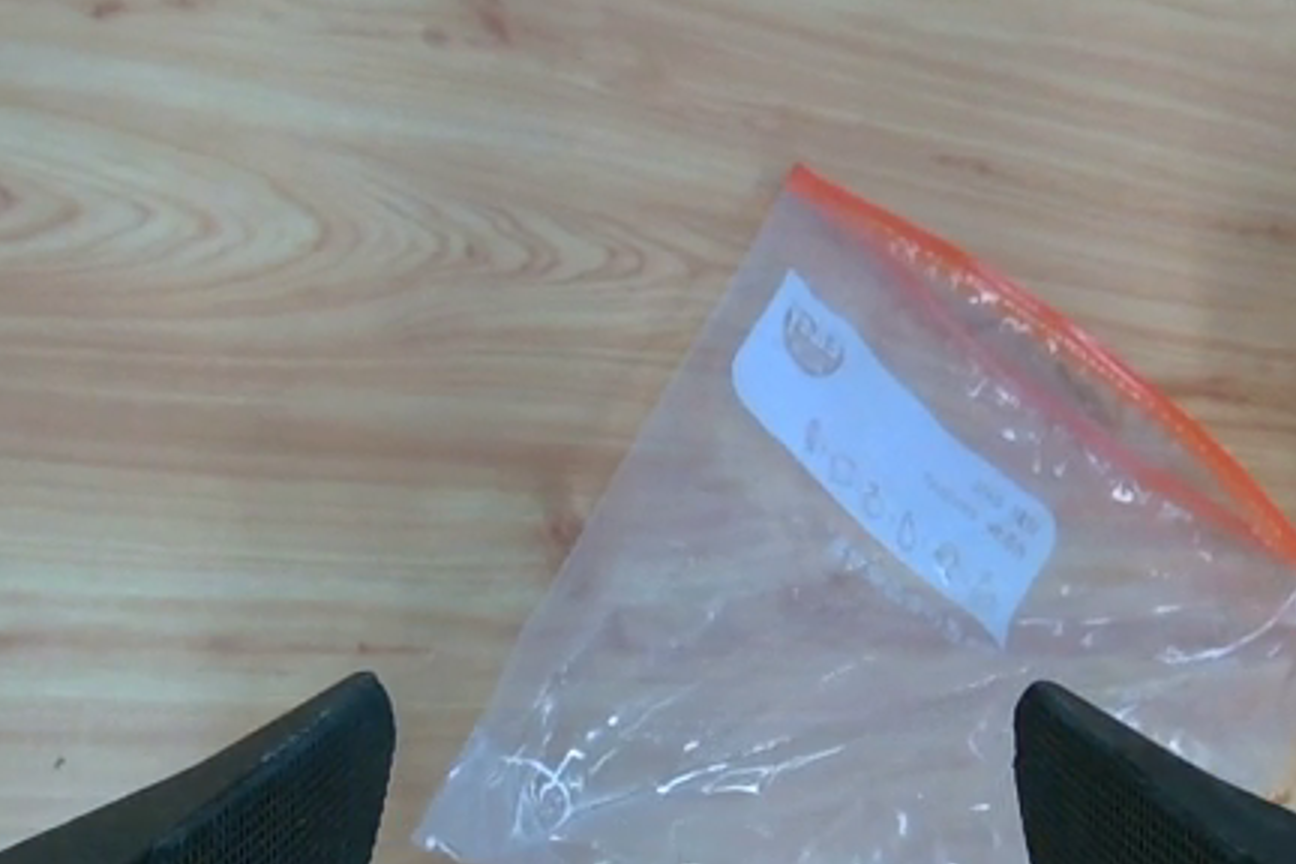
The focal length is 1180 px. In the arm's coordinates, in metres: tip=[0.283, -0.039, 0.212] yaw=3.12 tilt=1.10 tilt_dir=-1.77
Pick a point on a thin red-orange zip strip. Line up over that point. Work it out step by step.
Thin red-orange zip strip: pixel (1081, 346)
Spot straight below the gripper: (472, 757)
Offset right in the image: about 0.220 m
Offset up in the image: about 0.158 m
Image right, in the arm's axes = (cos(yaw), sin(yaw)) = (cos(3.12), sin(3.12)) = (-1.000, 0.022)
Image up, in the arm's axes = (-sin(yaw), cos(yaw)) = (-0.022, -1.000)
Move = offset right * image right + offset up * image up = 0.220 * (-1.000, 0.022) + 0.158 * (-0.022, -1.000) = (-0.223, -0.153) m
Goal = tip + move = (0.283, -0.039) + (-0.223, -0.153) = (0.060, -0.192) m
Length of the move = sqrt((-0.223)^2 + (-0.153)^2) = 0.270 m
Lined up already (within 0.02 m)? 0.270 >= 0.02, so no
